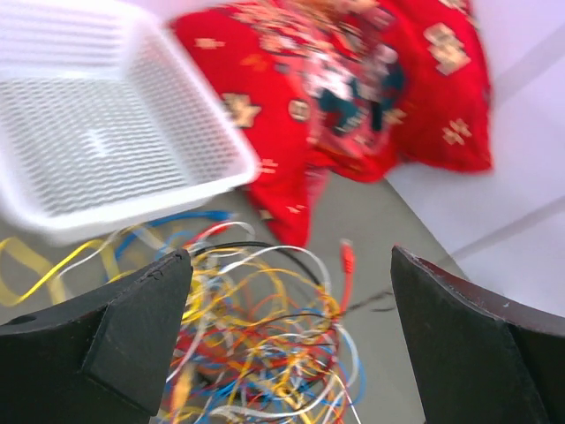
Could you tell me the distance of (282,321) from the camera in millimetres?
442

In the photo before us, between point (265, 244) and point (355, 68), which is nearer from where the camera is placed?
point (265, 244)

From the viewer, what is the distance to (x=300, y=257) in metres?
0.53

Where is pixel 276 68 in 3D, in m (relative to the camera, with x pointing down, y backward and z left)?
(-0.224, -0.534, 0.016)

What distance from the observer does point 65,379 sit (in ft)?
0.22

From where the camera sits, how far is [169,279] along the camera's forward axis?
0.12 meters

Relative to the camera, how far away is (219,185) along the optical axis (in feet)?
1.28

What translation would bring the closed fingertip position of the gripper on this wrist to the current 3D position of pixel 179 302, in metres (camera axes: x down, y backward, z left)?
(0.016, 0.015, 0.043)

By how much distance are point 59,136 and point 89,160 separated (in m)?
0.05

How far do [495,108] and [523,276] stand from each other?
34.2 cm

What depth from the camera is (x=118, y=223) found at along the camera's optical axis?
381 millimetres

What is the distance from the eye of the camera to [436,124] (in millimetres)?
647

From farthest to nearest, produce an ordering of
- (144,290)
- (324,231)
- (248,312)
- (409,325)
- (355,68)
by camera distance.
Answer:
(355,68)
(324,231)
(248,312)
(409,325)
(144,290)

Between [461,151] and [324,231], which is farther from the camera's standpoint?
[461,151]

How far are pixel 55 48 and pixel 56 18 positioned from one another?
0.04 meters

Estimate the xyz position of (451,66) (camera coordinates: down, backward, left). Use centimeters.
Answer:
(-25.5, -59.7, -28.7)

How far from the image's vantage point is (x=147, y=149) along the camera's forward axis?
49.7 cm

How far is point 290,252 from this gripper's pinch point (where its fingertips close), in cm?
37.3

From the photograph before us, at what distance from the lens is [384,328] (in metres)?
0.53

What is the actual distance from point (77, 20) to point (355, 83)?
444mm

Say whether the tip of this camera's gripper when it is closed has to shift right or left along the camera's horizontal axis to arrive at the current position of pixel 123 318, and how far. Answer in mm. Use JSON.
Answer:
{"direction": "left", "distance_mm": 44}

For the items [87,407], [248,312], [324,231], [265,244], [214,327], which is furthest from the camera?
[324,231]

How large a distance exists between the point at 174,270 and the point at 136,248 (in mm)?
310

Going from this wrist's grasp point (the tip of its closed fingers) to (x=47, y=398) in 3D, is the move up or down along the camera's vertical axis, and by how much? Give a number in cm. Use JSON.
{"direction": "down", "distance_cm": 1.7}

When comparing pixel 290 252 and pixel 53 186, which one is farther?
pixel 290 252

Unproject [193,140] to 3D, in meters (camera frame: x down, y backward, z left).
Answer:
(-0.104, -0.492, 0.133)

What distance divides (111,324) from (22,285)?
329 millimetres
